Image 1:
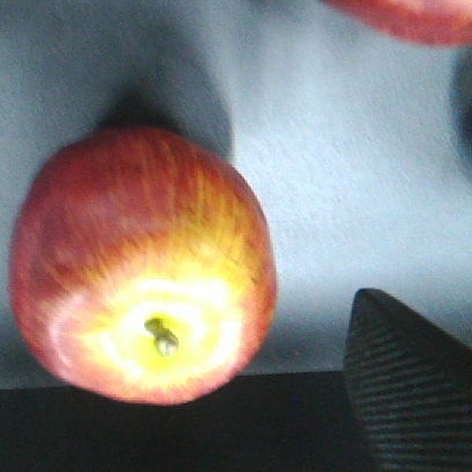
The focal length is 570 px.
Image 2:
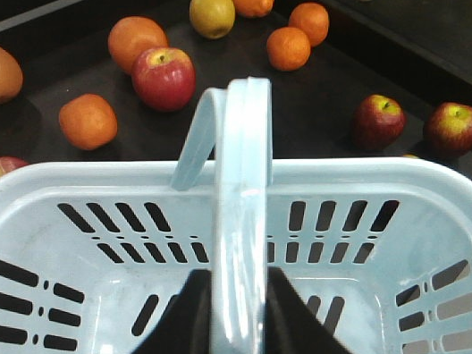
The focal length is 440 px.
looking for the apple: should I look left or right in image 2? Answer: Left.
